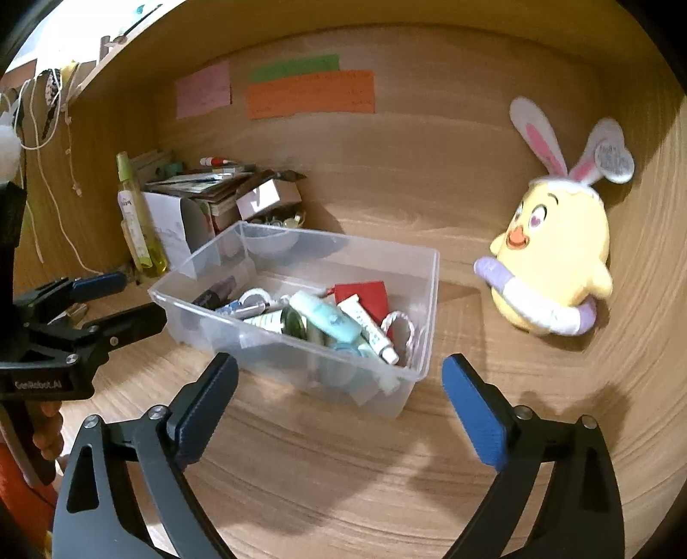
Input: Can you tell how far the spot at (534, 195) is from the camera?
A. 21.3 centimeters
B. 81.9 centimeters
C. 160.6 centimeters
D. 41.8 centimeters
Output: A
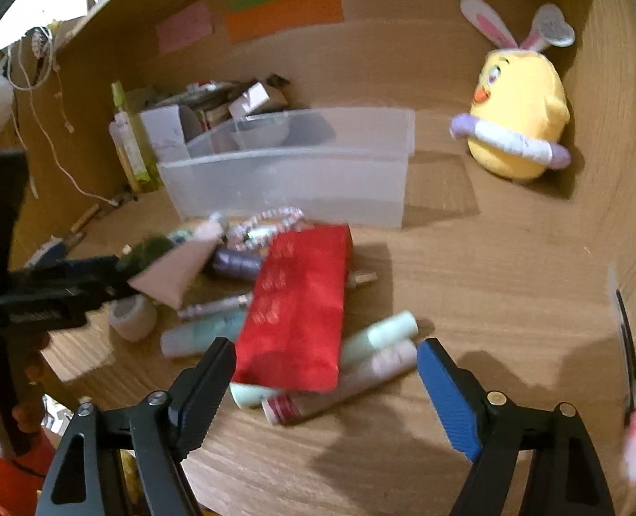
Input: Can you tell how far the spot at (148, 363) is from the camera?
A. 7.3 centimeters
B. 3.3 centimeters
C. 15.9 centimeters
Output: C
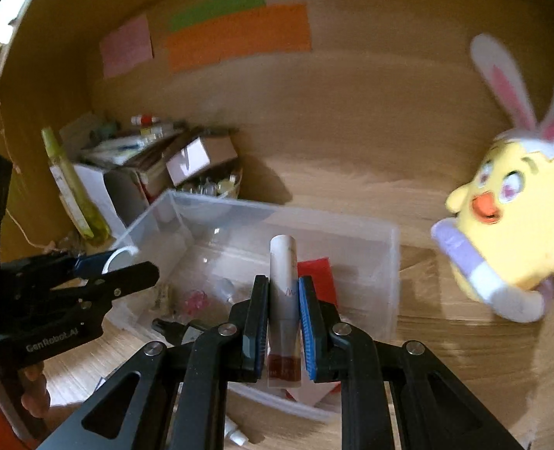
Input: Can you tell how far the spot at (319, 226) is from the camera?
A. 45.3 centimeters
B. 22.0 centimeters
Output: B
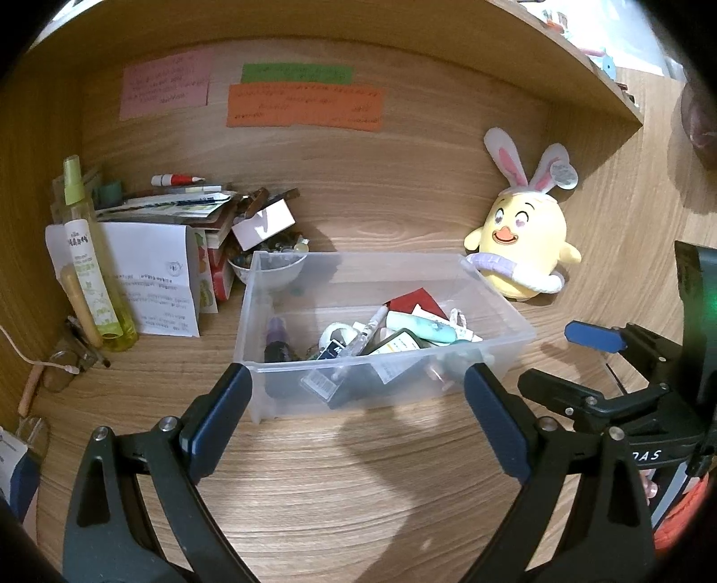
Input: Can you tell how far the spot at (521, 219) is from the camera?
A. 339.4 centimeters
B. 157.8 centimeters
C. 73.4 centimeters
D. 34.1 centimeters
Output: D
